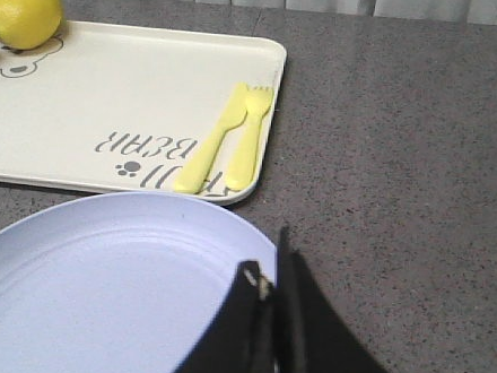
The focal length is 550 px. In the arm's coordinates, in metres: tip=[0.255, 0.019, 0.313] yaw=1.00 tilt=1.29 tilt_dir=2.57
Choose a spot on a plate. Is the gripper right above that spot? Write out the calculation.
Plate: at (66, 317)
Going straight down, the gripper lands: below the image
Offset right in the image ≈ -0.128 m
Offset up in the image ≈ 0.141 m
Image right, in the arm's axes = (cos(yaw), sin(yaw)) = (cos(1.00), sin(1.00)) = (0.540, 0.841)
Image up, in the arm's axes = (-sin(yaw), cos(yaw)) = (-0.841, 0.540)
Move = offset right × image right + offset up × image up = -0.128 × (0.540, 0.841) + 0.141 × (-0.841, 0.540) = (-0.188, -0.032) m
Goal = tip + move = (0.255, 0.019) + (-0.188, -0.032) = (0.067, -0.013) m
Length of the move = √((-0.188)² + (-0.032)²) = 0.191 m
Lined up (within 0.02 m)? 0.191 ≥ 0.02, so no
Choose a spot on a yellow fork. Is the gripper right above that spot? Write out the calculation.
Yellow fork: at (259, 98)
Going straight down, the gripper lands: below the image
Offset right in the image ≈ -0.009 m
Offset up in the image ≈ 0.376 m
Image right, in the arm's axes = (cos(yaw), sin(yaw)) = (cos(1.00), sin(1.00)) = (0.540, 0.841)
Image up, in the arm's axes = (-sin(yaw), cos(yaw)) = (-0.841, 0.540)
Move = offset right × image right + offset up × image up = -0.009 × (0.540, 0.841) + 0.376 × (-0.841, 0.540) = (-0.321, 0.195) m
Goal = tip + move = (0.255, 0.019) + (-0.321, 0.195) = (-0.066, 0.214) m
Length of the move = √((-0.321)² + 0.195²) = 0.376 m
Lined up (within 0.02 m)? 0.376 ≥ 0.02, so no
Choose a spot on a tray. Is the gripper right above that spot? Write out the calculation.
Tray: at (103, 110)
Going straight down, the gripper lands: below the image
Offset right in the image ≈ -0.154 m
Offset up in the image ≈ 0.364 m
Image right, in the arm's axes = (cos(yaw), sin(yaw)) = (cos(1.00), sin(1.00)) = (0.540, 0.841)
Image up, in the arm's axes = (-sin(yaw), cos(yaw)) = (-0.841, 0.540)
Move = offset right × image right + offset up × image up = -0.154 × (0.540, 0.841) + 0.364 × (-0.841, 0.540) = (-0.389, 0.067) m
Goal = tip + move = (0.255, 0.019) + (-0.389, 0.067) = (-0.134, 0.086) m
Length of the move = √((-0.389)² + 0.067²) = 0.395 m
Lined up (within 0.02 m)? 0.395 ≥ 0.02, so no
